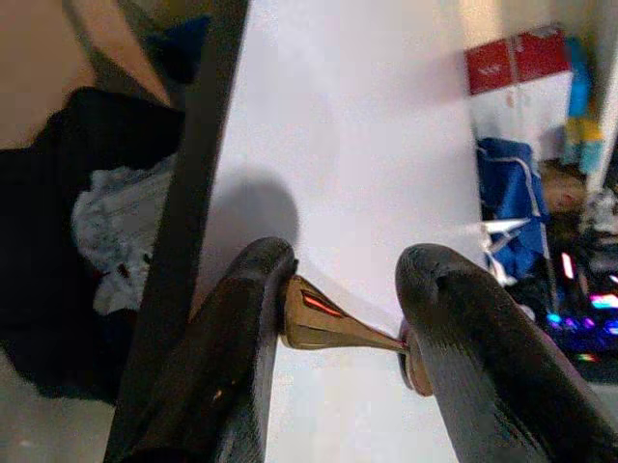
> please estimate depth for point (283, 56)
about 14.3 cm
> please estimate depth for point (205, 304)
about 7.1 cm
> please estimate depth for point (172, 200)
about 10.5 cm
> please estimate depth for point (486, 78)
about 93.9 cm
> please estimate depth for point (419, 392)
about 20.7 cm
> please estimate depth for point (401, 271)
about 9.4 cm
